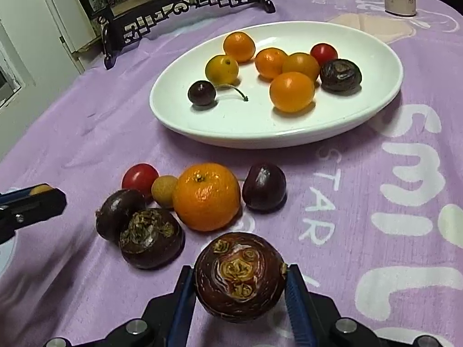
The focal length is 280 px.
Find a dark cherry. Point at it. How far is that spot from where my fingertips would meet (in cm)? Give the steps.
Where the fingertips would meet: at (245, 279), depth ≈ 12.9 cm
Dark cherry: at (264, 186), depth ≈ 17.4 cm
Ahead = object depth - fingertip depth = 17.4 - 12.9 = 4.5 cm
Right of the fingertips ≈ 1.2 cm
Down from the fingertips ≈ -4.6 cm
Straight-line distance = √(ahead² + right² + down²) = √(4.5² + 1.2² + (-4.6)²) = 6.5 cm
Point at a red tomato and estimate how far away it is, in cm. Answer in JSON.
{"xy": [139, 177], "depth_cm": 20.6}
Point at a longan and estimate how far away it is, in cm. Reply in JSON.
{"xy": [163, 190], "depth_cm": 19.7}
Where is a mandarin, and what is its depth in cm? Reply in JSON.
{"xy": [205, 197], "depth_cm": 16.8}
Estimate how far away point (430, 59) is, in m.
0.256
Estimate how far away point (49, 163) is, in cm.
30.5
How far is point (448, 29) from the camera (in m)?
0.308
